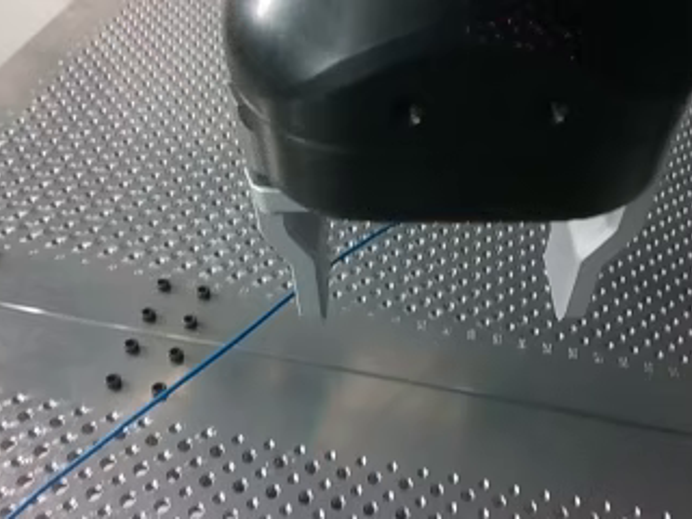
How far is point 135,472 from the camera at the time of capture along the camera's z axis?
40.2 cm

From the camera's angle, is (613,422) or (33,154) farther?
(33,154)

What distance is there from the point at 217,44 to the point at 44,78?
19.0cm

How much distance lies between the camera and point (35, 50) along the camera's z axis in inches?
28.38

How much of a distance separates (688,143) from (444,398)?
484 mm

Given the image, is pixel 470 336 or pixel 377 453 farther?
pixel 470 336

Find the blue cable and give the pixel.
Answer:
(200, 368)

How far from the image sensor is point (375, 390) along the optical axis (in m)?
0.456

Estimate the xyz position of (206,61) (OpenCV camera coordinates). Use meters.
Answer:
(-0.153, -0.218, 0.746)

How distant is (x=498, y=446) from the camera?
43.3 cm

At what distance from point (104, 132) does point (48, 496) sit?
35.9cm

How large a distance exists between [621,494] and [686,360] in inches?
5.72

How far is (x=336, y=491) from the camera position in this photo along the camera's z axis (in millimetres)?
400

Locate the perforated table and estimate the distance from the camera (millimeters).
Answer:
(87,163), 601 millimeters

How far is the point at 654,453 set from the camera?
44.0 centimetres

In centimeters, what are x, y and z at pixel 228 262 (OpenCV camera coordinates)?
(-9.3, 0.3, 53.0)

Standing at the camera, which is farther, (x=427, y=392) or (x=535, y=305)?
(x=535, y=305)

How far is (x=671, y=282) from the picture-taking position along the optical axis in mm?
565

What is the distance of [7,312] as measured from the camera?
1.554 feet
